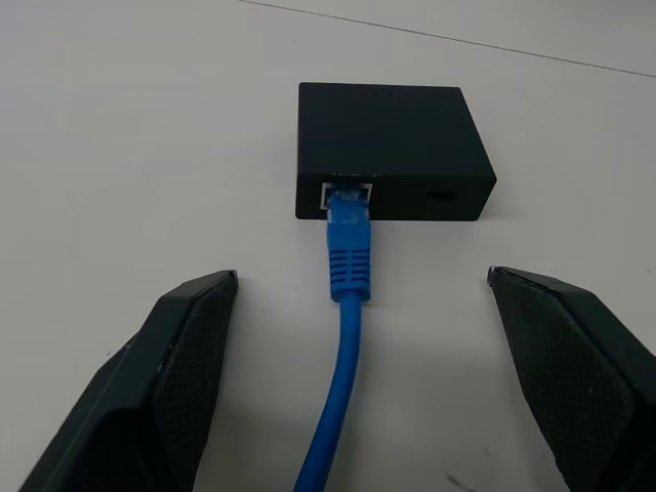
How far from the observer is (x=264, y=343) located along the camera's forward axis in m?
0.10

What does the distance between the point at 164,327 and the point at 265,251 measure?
1.88 inches

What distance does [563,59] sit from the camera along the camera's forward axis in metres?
0.19

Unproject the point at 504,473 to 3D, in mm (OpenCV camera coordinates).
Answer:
(36, 45, 79)

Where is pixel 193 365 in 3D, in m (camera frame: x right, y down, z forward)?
(-0.022, 0.021, 0.070)

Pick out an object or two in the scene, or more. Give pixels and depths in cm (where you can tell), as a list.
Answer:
- blue Ethernet cable [345,309]
- small black box [390,148]: 11.0 cm

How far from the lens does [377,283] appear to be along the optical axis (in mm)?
106

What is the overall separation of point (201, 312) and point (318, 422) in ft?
0.10

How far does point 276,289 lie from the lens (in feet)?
0.34

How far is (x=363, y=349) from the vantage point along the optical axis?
9.4 centimetres

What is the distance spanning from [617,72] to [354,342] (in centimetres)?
19.2

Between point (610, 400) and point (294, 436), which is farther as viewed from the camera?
point (294, 436)

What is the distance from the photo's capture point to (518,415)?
0.09 metres

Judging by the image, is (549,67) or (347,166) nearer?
(347,166)

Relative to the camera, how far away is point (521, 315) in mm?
87

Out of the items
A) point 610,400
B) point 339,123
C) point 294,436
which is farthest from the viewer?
point 339,123

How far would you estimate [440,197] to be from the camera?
0.11 m
